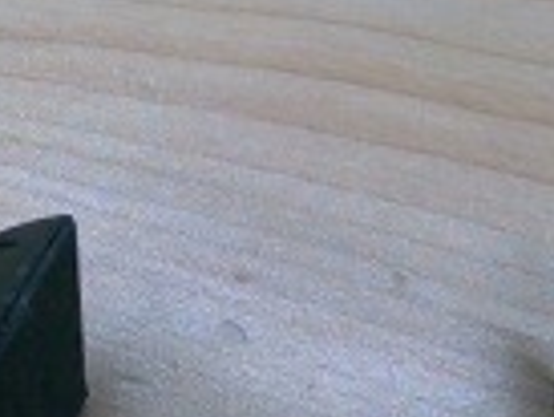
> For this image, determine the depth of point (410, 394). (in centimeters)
11.0 cm
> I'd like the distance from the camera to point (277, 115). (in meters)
0.131 m
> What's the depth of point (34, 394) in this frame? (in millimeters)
76 mm
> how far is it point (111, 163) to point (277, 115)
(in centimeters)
2.5 cm
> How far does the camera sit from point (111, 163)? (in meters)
0.126 m
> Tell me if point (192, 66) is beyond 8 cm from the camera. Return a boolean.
True
